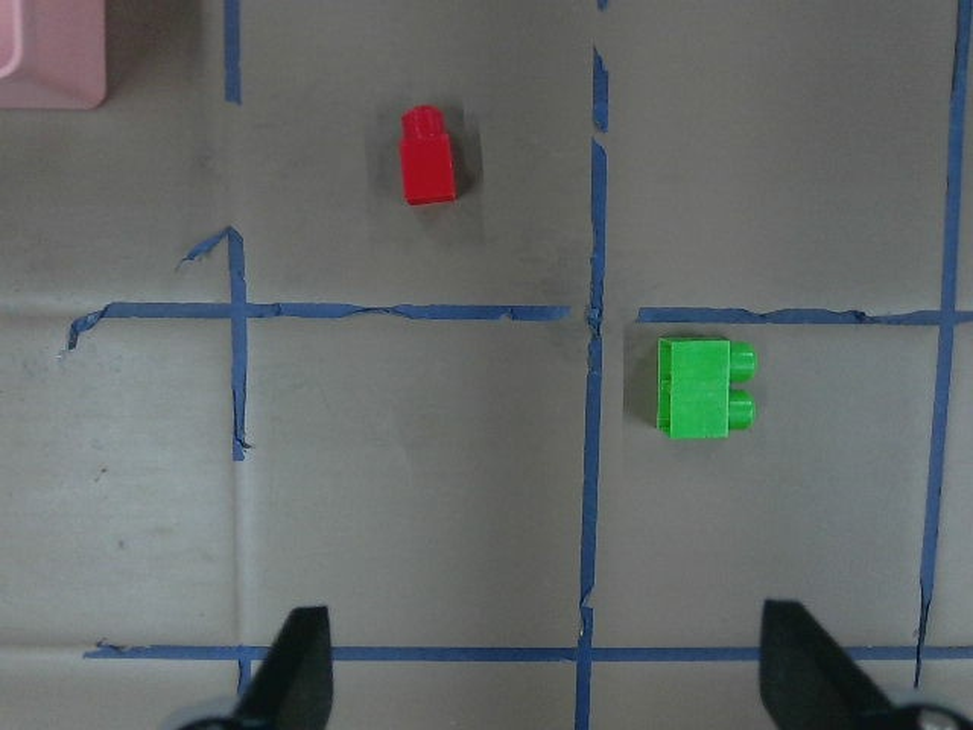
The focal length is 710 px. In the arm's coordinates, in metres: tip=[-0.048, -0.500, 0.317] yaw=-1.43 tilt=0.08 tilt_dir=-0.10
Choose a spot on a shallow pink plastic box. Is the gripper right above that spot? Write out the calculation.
Shallow pink plastic box: at (52, 38)
Going straight down, the gripper lands at: (500, 434)
Gap right in the image ≈ -0.241 m
Gap up in the image ≈ 0.233 m
Image right, in the arm's axes = (cos(yaw), sin(yaw)) = (cos(-1.43), sin(-1.43)) = (0.140, -0.990)
Image up, in the arm's axes = (-sin(yaw), cos(yaw)) = (0.990, 0.140)
Move = gap right · image right + gap up · image up = -0.241 · (0.140, -0.990) + 0.233 · (0.990, 0.140) = (0.197, 0.271) m
New position = tip + move = (-0.048, -0.500) + (0.197, 0.271) = (0.149, -0.229) m
Length of the move = √(0.197² + 0.271²) = 0.335 m
Lined up (within 0.02 m)? 0.335 ≥ 0.02, so no
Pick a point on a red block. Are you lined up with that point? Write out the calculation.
Red block: at (423, 148)
Going straight down, the gripper lands at: (500, 434)
Gap right in the image ≈ -0.044 m
Gap up in the image ≈ 0.182 m
Image right, in the arm's axes = (cos(yaw), sin(yaw)) = (cos(-1.43), sin(-1.43)) = (0.140, -0.990)
Image up, in the arm's axes = (-sin(yaw), cos(yaw)) = (0.990, 0.140)
Move = gap right · image right + gap up · image up = -0.044 · (0.140, -0.990) + 0.182 · (0.990, 0.140) = (0.174, 0.069) m
New position = tip + move = (-0.048, -0.500) + (0.174, 0.069) = (0.126, -0.431) m
Length of the move = √(0.174² + 0.069²) = 0.187 m
Lined up (within 0.02 m)? 0.187 ≥ 0.02, so no
